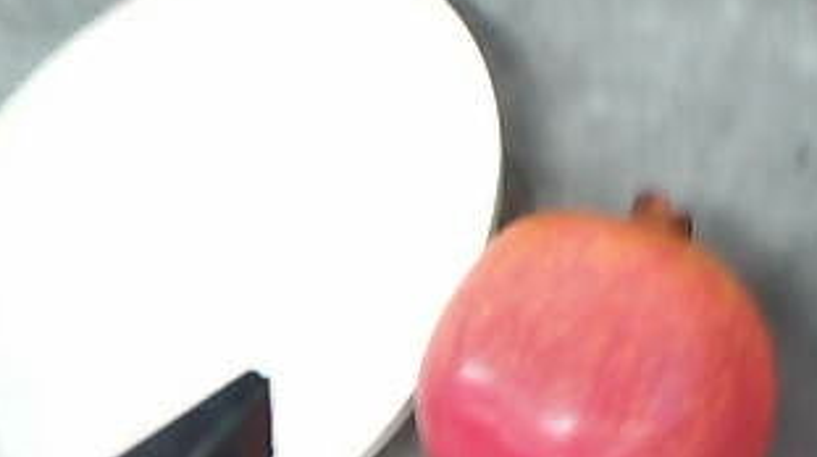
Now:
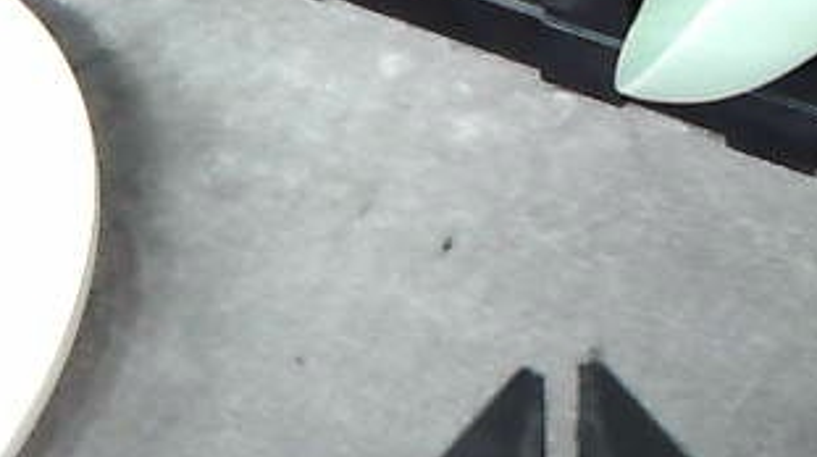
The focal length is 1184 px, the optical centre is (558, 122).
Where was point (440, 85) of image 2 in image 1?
[781, 16]
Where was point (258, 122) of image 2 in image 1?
[622, 68]
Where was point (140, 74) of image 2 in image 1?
[518, 40]
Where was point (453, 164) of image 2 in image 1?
[801, 87]
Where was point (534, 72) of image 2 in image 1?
out of view
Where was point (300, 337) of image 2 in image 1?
hidden
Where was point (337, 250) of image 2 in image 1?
[702, 170]
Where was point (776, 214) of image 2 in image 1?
out of view
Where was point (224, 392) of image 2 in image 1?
hidden
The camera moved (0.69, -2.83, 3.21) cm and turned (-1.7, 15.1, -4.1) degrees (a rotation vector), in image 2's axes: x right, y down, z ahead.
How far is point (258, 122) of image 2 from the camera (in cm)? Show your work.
In image 1: (622, 68)
Lens distortion: small
Without the rotation = (622, 68) rotated by (1.7, -15.1, 4.1) degrees = (311, 25)
Parallax in y = 25 - 122 = -97 px
Pixels from centre = 25 - 122 = -97 px
Depth = (focal length * move down - pixels from centre * move ahead) / parallax = (1184 * (-2.83) - (-97) * 3.21) / (-97) = (-3350.72 - (-311.37)) / (-97) = -3039.35 / (-97) = 31.3 cm
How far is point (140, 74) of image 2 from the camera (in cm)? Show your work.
In image 1: (518, 40)
Lens distortion: small
Without the rotation = (518, 40) rotated by (1.7, -15.1, 4.1) degrees = (203, -14)
Parallax in y = -14 - 74 = -88 px
Pixels from centre = -14 - 122 = -136 px
Depth = (focal length * move down - pixels from centre * move ahead) / parallax = (1184 * (-2.83) - (-136) * 3.21) / (-88) = (-3350.72 - (-436.56)) / (-88) = -2914.16 / (-88) = 33.1 cm
